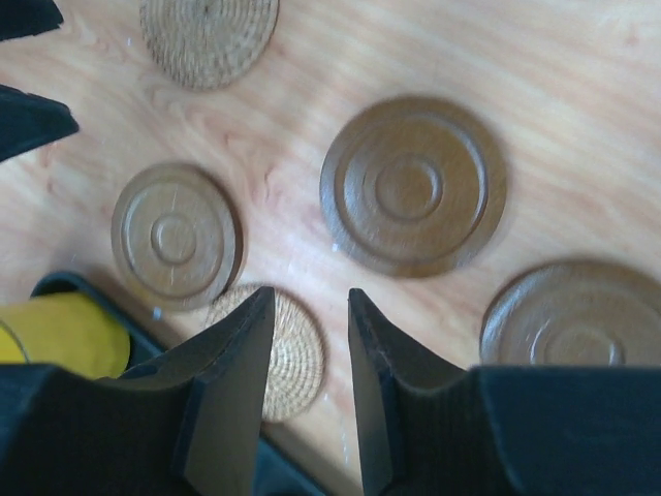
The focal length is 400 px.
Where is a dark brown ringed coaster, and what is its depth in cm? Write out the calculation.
Pixel: (176, 243)
Endpoints: (157, 167), (192, 308)
Size in pixels = sqrt((192 - 157)^2 + (308 - 167)^2) = 145 px
Real size: about 11.0 cm
Depth = focal length * real size / size in pixels = 400 * 11.0 / 145 = 30.3 cm
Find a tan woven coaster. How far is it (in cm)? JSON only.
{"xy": [296, 351], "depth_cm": 28.4}
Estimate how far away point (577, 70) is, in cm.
21.6
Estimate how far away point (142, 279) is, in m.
0.32
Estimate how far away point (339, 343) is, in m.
0.27
